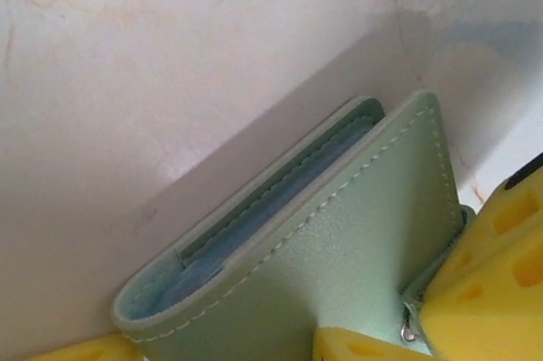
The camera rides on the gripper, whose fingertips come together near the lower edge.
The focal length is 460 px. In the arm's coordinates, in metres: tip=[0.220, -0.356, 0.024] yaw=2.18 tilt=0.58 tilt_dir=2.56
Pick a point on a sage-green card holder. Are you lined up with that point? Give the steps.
Sage-green card holder: at (320, 244)
Where the gripper would land: (223, 350)
Error right in the picture ~ 0.016 m
Error up in the picture ~ 0.023 m
Picture right, in the arm's axes = (cos(yaw), sin(yaw)) = (cos(2.18), sin(2.18)) = (-0.572, 0.820)
Picture up, in the arm's axes = (-sin(yaw), cos(yaw)) = (-0.820, -0.572)
Move = error right * picture right + error up * picture up = 0.016 * (-0.572, 0.820) + 0.023 * (-0.820, -0.572) = (-0.028, 0.000) m
Target = tip + move = (0.220, -0.356) + (-0.028, 0.000) = (0.192, -0.356) m
Length of the move = sqrt((-0.028)**2 + 0.000**2) = 0.028 m
Lined up (within 0.02 m)? 0.028 >= 0.02, so no
